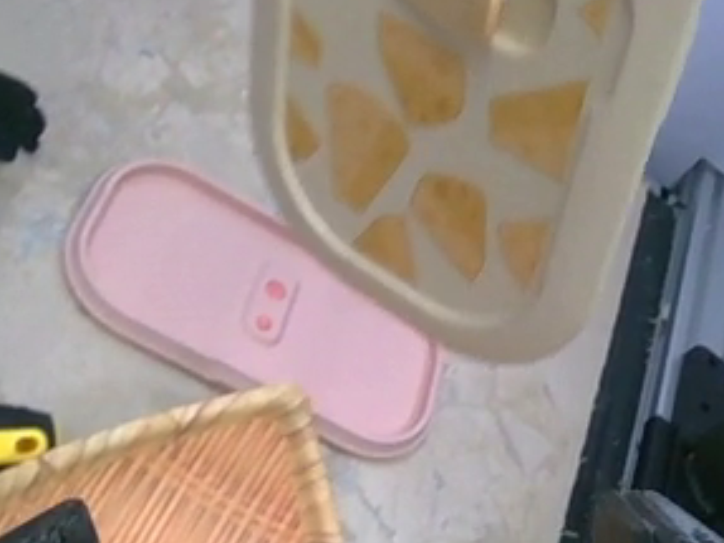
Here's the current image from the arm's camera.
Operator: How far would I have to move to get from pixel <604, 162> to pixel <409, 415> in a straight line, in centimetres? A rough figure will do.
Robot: ~32cm
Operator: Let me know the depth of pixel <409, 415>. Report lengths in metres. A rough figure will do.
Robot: ~0.52m
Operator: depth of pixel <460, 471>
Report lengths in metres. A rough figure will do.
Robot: ~0.52m
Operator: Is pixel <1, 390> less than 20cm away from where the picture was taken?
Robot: no
